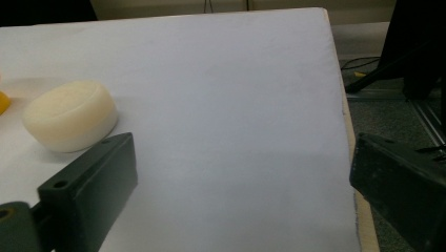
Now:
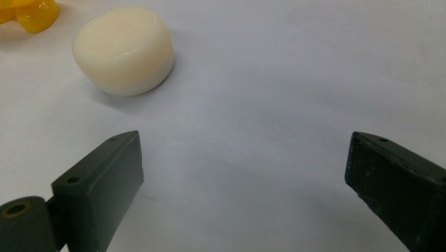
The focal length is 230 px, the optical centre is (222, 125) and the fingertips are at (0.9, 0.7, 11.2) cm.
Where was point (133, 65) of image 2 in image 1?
[79, 119]
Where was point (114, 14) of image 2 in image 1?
[61, 87]
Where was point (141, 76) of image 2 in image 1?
[87, 127]
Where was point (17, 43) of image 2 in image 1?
out of view
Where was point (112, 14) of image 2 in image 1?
[59, 87]
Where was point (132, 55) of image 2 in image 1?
[77, 110]
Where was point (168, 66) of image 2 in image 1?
[112, 121]
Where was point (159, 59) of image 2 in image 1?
[102, 112]
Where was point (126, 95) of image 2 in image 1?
[74, 149]
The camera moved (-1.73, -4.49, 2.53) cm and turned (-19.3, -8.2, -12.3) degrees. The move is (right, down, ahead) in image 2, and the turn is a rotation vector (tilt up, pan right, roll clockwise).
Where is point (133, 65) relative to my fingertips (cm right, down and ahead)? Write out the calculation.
Same point in image 1: (79, 119)
Lens distortion: small
Without the rotation = (79, 119) rotated by (19.3, 8.2, 12.3) degrees = (124, 13)
Disparity in y = 13 - 65 = -52 px
Pixels from centre = 13 - 125 = -112 px
Depth = (focal length * move down - pixels from centre * move ahead) / disparity = (230 * (-4.49) - (-112) * 2.53) / (-52) = (-1032.7 - (-283.36)) / (-52) = -749.34 / (-52) = 14.4 cm
Right of the camera = (x - centre x) * depth / focal length = (133 - 222) * 14.4 / 230 = -5.6 cm
Down from the camera = (y - centre y) * depth / focal length = (65 - 125) * 14.4 / 230 = -3.8 cm
From the fingertips = (right, down, depth) - fingertips = (-5.6, -3.8, 14.4) - (0.9, 0.7, 11.2) = (-6.5, -4.5, 3.2) cm
Would the fingertips close on that exact spot? no
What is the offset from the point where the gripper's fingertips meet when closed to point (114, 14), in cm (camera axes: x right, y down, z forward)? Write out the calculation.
Same point in image 1: (61, 87)
Lens distortion: small
Without the rotation = (61, 87) rotated by (19.3, 8.2, 12.3) degrees = (108, -27)
Disparity in y = -27 - 14 = -41 px
Pixels from centre = -27 - 125 = -152 px
Depth = (focal length * move down - pixels from centre * move ahead) / disparity = (230 * (-4.49) - (-152) * 2.53) / (-41) = (-1032.7 - (-384.56)) / (-41) = -648.14 / (-41) = 15.8 cm
Right of the camera ≈ -7.5 cm
Down from the camera ≈ -7.7 cm
From the fingertips = (right, down, depth) - fingertips = (-7.5, -7.7, 15.8) - (0.9, 0.7, 11.2) = (-8.4, -8.4, 4.6) cm
Would the fingertips close on that exact spot? no
